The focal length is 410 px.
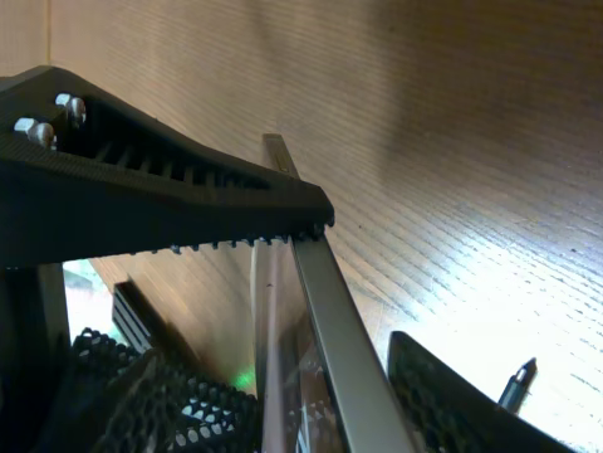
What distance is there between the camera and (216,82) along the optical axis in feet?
1.094

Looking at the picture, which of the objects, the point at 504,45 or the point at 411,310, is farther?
the point at 411,310

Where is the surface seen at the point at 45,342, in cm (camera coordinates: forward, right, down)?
(11.3, -7.5, 3.4)

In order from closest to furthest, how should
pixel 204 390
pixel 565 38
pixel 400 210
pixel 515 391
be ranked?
pixel 204 390
pixel 565 38
pixel 515 391
pixel 400 210

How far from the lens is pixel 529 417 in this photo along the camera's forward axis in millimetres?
203

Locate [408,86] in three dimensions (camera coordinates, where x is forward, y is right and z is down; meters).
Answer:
(0.221, 0.056, -0.074)

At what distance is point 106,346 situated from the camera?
0.458ft

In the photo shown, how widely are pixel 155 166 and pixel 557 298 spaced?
0.590 ft

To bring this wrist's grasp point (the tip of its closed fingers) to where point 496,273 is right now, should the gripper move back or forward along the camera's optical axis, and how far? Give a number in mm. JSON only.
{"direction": "forward", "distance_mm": 109}

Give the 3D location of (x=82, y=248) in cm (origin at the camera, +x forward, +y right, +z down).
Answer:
(6.3, -3.6, 0.4)

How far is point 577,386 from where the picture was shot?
0.187m

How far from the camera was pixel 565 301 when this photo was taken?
0.610 feet

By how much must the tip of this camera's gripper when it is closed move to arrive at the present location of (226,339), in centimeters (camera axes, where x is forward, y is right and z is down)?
(28.0, -6.1, 7.0)

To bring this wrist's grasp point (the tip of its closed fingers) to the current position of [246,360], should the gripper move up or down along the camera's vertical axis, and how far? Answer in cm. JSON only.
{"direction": "down", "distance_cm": 8.4}

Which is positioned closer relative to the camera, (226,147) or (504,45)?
(504,45)

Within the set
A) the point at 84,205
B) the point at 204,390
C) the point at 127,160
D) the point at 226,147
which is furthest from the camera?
the point at 226,147

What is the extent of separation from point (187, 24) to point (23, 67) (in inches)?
17.88

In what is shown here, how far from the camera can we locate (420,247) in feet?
0.751

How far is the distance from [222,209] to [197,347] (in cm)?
37.6

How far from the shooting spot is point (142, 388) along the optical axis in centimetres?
7.4

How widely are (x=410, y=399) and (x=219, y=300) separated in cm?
31.4

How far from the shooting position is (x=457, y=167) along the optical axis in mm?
209

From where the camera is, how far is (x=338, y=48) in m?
0.247

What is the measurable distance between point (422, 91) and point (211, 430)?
0.607ft

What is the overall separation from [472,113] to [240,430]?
0.562 ft

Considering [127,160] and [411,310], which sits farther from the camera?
[411,310]

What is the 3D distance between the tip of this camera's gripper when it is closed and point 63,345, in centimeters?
7.9
